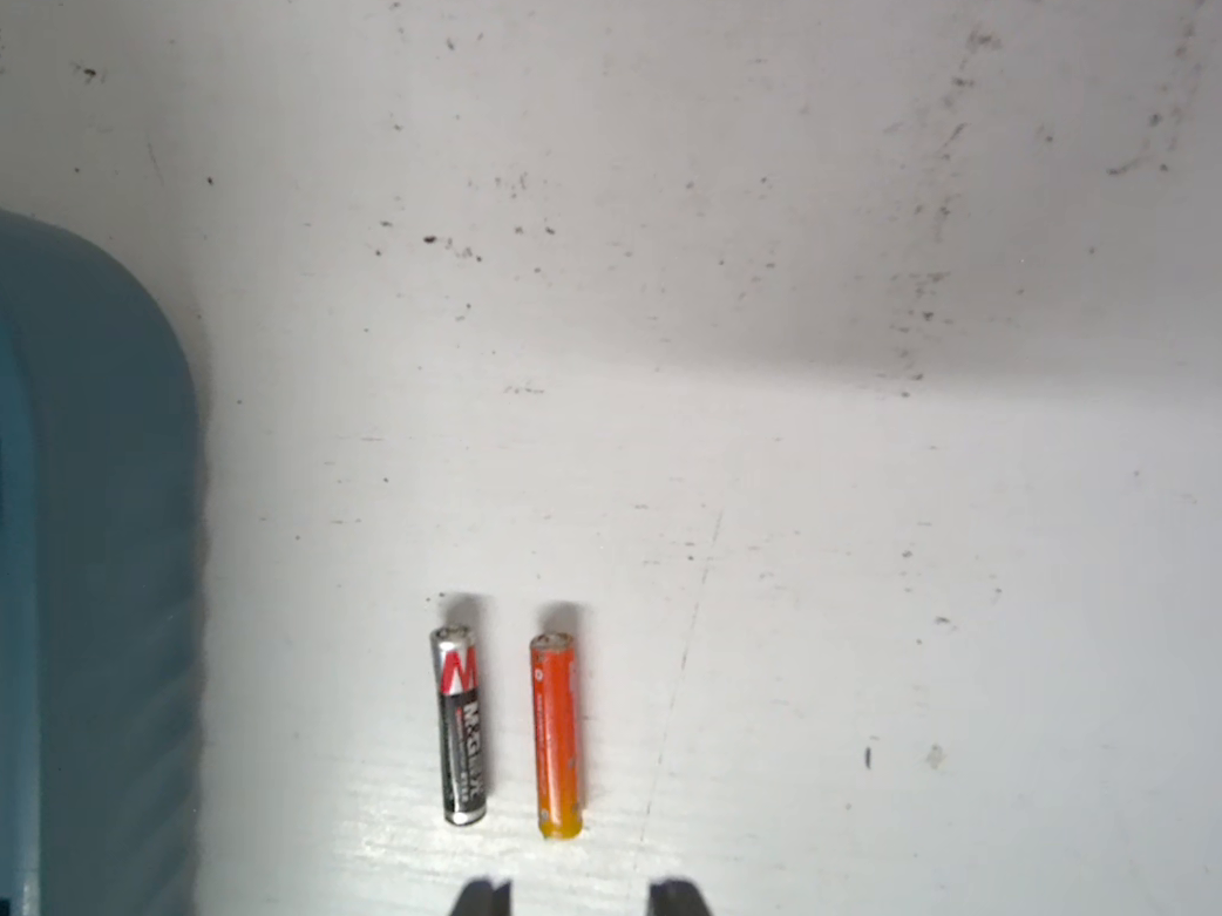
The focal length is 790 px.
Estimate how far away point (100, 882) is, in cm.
15.5
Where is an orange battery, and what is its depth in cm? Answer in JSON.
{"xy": [551, 648], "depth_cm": 17.4}
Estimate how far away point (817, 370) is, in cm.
16.6
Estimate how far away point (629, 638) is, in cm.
17.9
